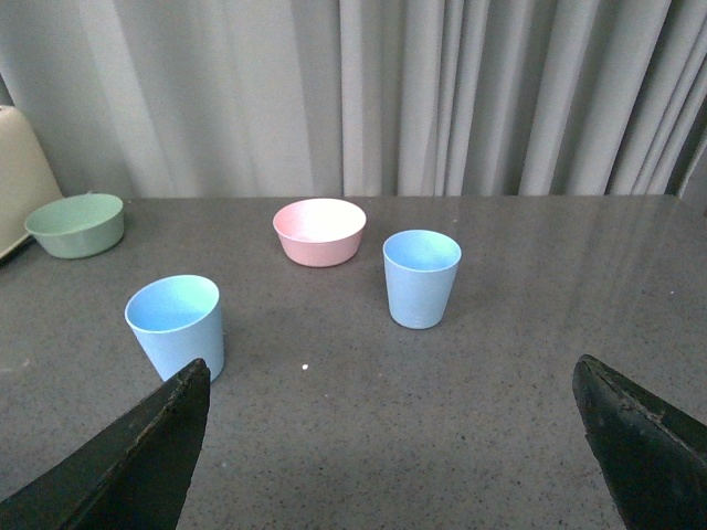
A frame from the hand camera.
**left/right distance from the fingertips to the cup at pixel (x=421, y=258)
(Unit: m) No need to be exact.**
0.06 m to the right

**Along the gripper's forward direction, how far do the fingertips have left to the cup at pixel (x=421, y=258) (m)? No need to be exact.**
0.34 m

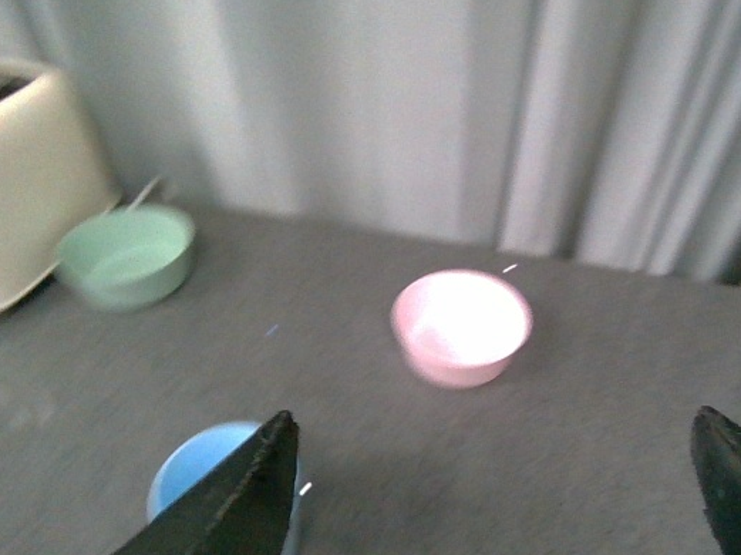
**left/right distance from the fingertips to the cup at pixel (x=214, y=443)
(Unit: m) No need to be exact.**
0.15 m to the left

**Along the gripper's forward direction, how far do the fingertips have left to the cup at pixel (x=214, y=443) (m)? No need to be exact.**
0.17 m

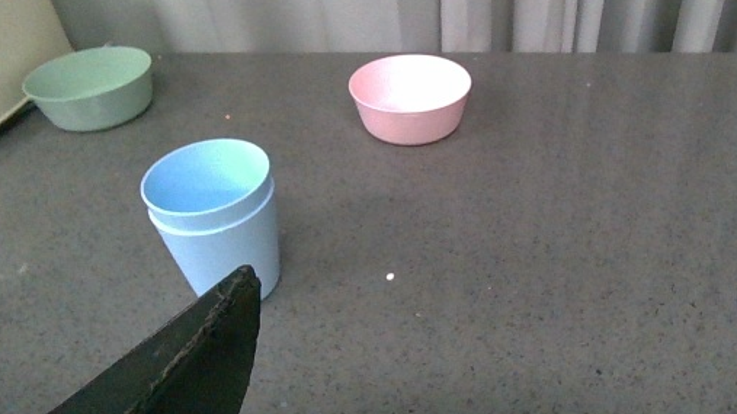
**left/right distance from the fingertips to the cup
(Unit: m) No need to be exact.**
0.17 m to the left

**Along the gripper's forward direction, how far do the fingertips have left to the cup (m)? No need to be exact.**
0.25 m

